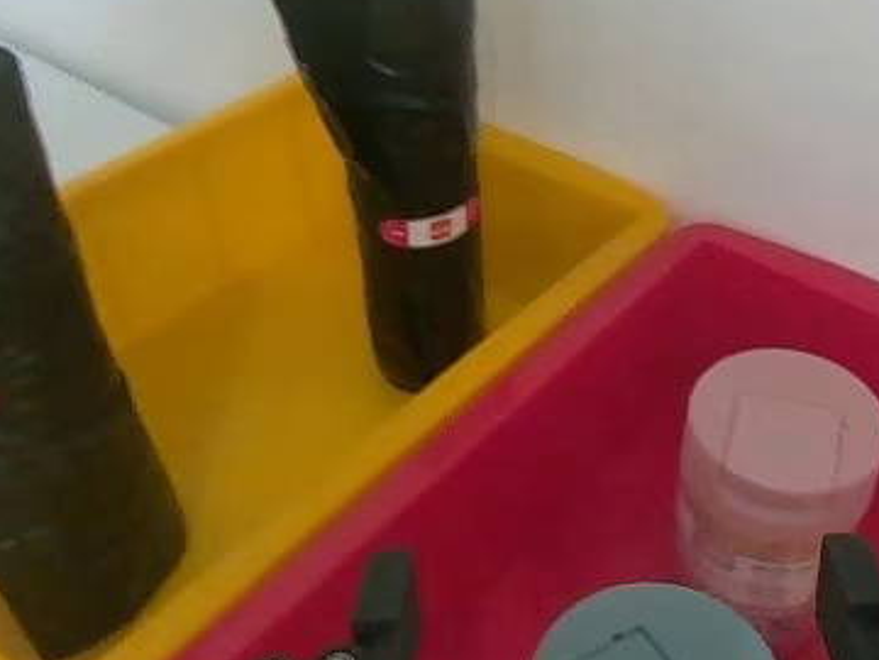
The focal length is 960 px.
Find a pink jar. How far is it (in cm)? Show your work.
Pixel: (782, 465)
Endpoints: (683, 433), (856, 530)
Size in pixels = sqrt((856 - 683)^2 + (530 - 433)^2) = 198 px
Physical size: about 4.9 cm
Distance = focal length * physical size / size in pixels = 960 * 4.9 / 198 = 23.8 cm
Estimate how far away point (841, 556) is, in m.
0.166
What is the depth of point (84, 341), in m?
0.235
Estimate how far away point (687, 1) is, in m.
0.291
